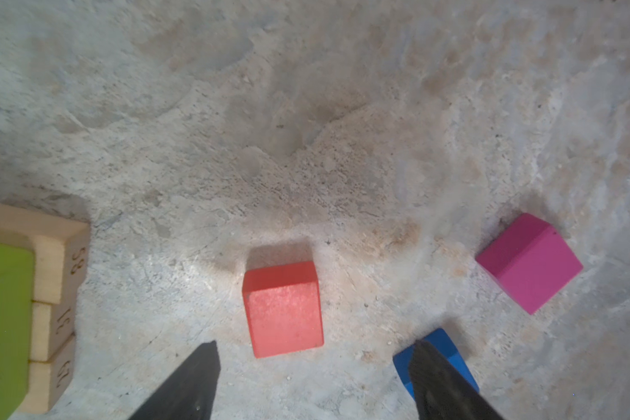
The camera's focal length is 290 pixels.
### Viewing this photo the right way up, on which side of the red cube near (283, 309) does the magenta cube near (529, 264) appear: right or left?
right

### Sweeping the magenta cube near (529, 264) away from the red cube near (283, 309) means moving it which way in the image, right or left?
right

